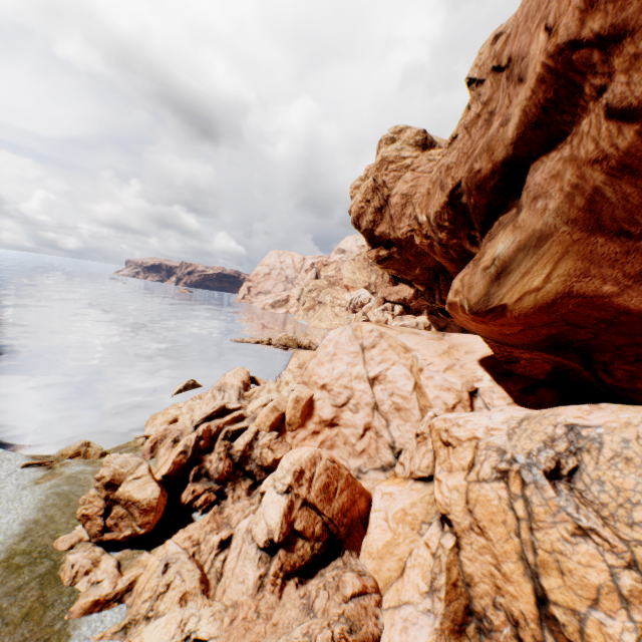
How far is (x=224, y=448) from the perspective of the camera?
16578mm

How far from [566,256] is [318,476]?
1022 centimetres

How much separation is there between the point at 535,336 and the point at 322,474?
8.53 meters

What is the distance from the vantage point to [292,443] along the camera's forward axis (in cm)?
1731

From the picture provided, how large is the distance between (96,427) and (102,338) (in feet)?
99.1

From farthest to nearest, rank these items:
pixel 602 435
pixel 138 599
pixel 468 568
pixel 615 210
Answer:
pixel 138 599, pixel 468 568, pixel 602 435, pixel 615 210

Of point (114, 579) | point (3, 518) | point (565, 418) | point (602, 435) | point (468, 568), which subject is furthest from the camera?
point (3, 518)

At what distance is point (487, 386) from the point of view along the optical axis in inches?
510

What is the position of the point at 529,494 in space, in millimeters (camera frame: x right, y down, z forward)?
(5188, 4312, 8000)

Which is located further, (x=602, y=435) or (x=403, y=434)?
(x=403, y=434)

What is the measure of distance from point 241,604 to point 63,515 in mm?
9634

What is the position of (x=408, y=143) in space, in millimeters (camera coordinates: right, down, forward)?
(14432, -29112, 52781)

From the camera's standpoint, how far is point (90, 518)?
12906 mm

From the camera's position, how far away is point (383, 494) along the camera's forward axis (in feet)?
42.0

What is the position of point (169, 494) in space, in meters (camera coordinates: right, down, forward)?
(-7.42, 8.45, 15.68)

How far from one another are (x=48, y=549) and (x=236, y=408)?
29.9 ft

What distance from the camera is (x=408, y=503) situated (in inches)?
473

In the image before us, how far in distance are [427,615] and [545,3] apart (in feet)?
52.8

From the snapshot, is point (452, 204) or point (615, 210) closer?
point (615, 210)

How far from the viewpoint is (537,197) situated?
8023 mm

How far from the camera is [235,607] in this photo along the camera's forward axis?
1024 centimetres

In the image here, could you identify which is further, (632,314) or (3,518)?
(3,518)

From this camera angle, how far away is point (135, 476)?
552 inches
